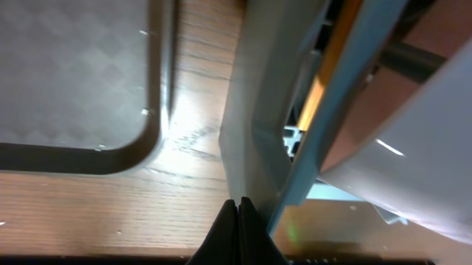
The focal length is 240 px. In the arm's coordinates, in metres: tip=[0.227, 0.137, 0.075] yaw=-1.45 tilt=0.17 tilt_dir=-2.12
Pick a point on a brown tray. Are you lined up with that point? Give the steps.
Brown tray: pixel (85, 48)
Where the gripper would land: (217, 116)
Error right in the image ≈ -0.073 m
Error up in the image ≈ 0.050 m
Image right, in the arm's axes = (cos(yaw), sin(yaw)) = (cos(-1.45), sin(-1.45)) = (0.121, -0.993)
Image up, in the arm's axes = (-sin(yaw), cos(yaw)) = (0.993, 0.121)
Move = error right × image right + error up × image up = -0.073 × (0.121, -0.993) + 0.050 × (0.993, 0.121) = (0.041, 0.079) m
Goal = tip + move = (0.227, 0.137) + (0.041, 0.079) = (0.268, 0.216) m
Distance to move = √(0.041² + 0.079²) = 0.089 m
Lined up (within 0.02 m)? 0.089 ≥ 0.02, so no
